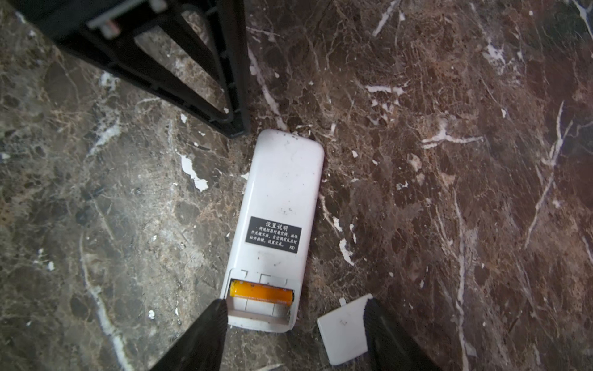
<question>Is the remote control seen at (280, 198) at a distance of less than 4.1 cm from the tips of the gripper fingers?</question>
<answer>no</answer>
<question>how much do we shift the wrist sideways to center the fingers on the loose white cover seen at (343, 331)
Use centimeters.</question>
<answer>That's 3.9 cm right.</answer>
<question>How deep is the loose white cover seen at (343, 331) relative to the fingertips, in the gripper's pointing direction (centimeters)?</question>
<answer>Estimated 3.5 cm.</answer>
